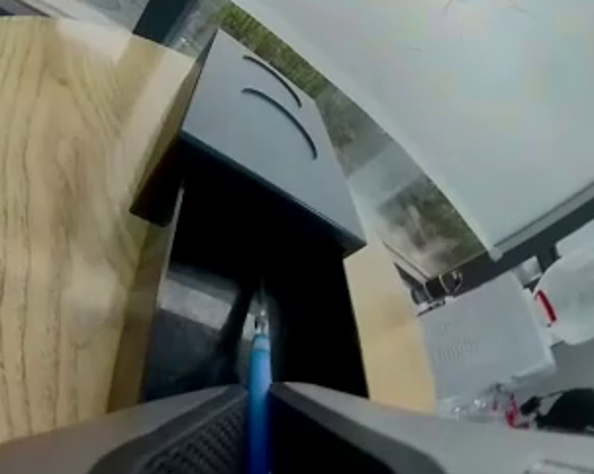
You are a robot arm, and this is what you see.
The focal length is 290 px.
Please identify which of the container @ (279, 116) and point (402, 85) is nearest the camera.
the container @ (279, 116)

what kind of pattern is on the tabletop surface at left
light wood grain

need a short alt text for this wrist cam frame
Gripper holding a blue pen-like object over an open black drawer

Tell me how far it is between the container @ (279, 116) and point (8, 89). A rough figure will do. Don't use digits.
two hundred fourteen millimetres

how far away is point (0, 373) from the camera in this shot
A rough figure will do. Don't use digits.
eighty-two millimetres

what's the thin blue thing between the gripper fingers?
It looks like a pen or a similar slim tool, with a blue body and a metallic tip.

